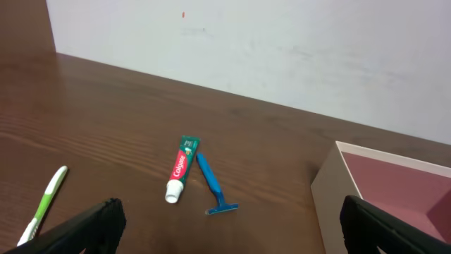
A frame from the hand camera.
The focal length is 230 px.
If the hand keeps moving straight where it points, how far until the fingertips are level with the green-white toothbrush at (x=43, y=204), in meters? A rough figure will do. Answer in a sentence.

The gripper's remaining advance to be level with the green-white toothbrush at (x=43, y=204) is 0.12m.

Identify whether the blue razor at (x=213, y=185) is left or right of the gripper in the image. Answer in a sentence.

To center on the blue razor at (x=213, y=185), the arm must translate left.

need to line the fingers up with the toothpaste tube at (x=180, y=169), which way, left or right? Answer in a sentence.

With the gripper as reference, the toothpaste tube at (x=180, y=169) sits to the left.

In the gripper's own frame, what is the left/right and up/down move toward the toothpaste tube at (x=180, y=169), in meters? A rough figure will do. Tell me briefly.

It's 0.06m left and 0.12m down in the gripper's frame.

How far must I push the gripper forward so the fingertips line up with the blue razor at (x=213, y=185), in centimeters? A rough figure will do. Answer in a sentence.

In the pointing direction, the distance still to close between the jaws and the blue razor at (x=213, y=185) is 17cm.

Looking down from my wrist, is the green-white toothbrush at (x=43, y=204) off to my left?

yep

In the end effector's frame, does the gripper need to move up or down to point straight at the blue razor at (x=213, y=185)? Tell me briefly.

Move down.

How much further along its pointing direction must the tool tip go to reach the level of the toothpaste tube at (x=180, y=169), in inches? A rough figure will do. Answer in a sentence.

For the fingertips to be even with the toothpaste tube at (x=180, y=169), the arm must advance 7in.

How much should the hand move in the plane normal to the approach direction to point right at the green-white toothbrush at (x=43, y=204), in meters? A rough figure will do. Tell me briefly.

It's 0.20m left and 0.11m down in the gripper's frame.

